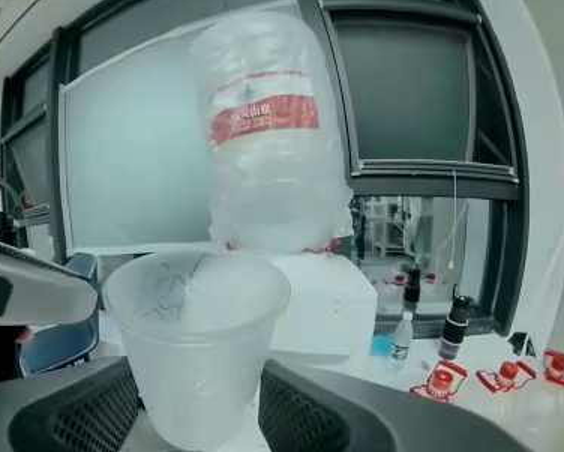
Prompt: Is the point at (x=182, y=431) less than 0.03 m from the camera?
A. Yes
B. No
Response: B

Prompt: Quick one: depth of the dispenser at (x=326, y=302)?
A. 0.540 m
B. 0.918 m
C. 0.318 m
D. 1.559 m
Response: C

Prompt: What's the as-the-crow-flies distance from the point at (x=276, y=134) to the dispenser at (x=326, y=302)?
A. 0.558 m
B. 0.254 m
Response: B

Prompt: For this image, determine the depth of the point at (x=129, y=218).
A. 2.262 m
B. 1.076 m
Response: B

